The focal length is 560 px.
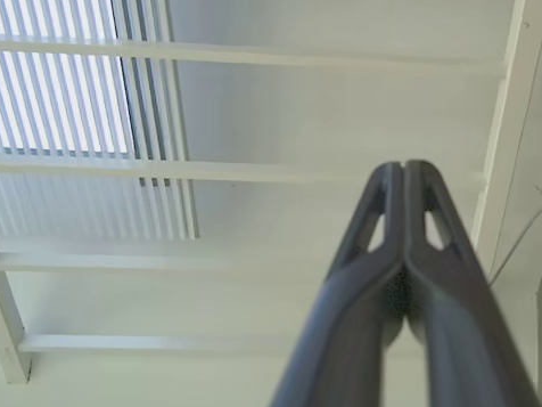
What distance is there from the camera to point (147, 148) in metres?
1.04

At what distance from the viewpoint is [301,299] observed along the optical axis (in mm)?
1151

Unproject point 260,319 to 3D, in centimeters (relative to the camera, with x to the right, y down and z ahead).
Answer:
(-1.4, 22.5, 114.4)

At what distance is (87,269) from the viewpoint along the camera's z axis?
114.2cm

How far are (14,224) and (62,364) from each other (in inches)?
11.11

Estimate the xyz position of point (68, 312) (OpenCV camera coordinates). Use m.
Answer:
(-0.378, 0.206, 1.196)

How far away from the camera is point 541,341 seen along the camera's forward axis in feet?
3.08

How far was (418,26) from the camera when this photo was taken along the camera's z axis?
807mm

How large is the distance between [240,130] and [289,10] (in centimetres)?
24.2

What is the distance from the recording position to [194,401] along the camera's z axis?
112.7 centimetres

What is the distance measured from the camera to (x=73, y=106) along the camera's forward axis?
1010 millimetres

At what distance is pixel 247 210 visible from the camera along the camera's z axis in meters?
1.12

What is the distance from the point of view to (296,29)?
2.888 feet

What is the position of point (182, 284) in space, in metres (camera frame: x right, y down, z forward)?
(-0.165, 0.157, 1.182)
